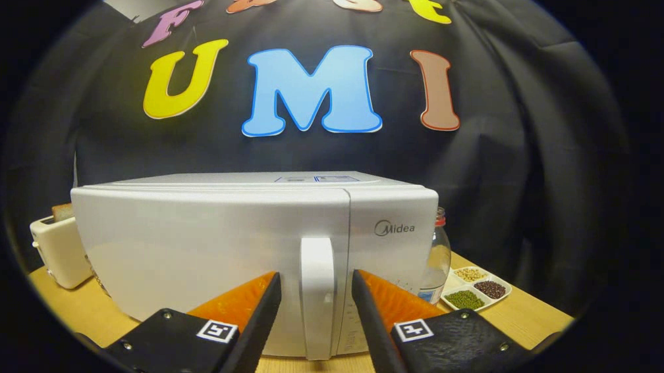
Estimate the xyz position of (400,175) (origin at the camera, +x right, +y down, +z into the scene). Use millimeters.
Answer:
(171, -32, 521)

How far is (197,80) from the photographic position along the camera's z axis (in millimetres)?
454

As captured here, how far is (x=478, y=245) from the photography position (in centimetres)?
54.7

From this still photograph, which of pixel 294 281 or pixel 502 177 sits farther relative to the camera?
pixel 502 177

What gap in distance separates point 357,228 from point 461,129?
574mm

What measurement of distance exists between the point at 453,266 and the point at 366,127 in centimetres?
42.8

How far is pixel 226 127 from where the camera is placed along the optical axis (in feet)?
1.563

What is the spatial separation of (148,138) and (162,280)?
566 millimetres

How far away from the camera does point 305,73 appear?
0.474 m

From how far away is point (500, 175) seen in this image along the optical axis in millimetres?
518

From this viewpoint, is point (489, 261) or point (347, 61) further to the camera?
point (489, 261)

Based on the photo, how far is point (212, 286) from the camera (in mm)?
137

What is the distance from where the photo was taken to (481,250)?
547mm

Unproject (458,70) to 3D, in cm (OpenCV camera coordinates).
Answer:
(41.9, -43.1, 51.4)

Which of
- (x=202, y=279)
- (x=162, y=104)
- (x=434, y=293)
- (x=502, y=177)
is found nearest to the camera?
(x=202, y=279)

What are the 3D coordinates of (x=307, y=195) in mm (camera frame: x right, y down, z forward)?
(-16, 6, 141)

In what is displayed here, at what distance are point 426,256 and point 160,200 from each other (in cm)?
21.3

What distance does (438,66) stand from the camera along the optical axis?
50.8 cm

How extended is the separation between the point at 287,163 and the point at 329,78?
268 millimetres

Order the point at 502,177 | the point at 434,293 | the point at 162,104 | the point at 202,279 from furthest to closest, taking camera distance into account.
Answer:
1. the point at 502,177
2. the point at 162,104
3. the point at 434,293
4. the point at 202,279

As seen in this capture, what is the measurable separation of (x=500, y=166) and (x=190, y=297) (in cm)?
77.6

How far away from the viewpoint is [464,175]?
534 millimetres

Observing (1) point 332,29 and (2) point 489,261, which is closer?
(1) point 332,29
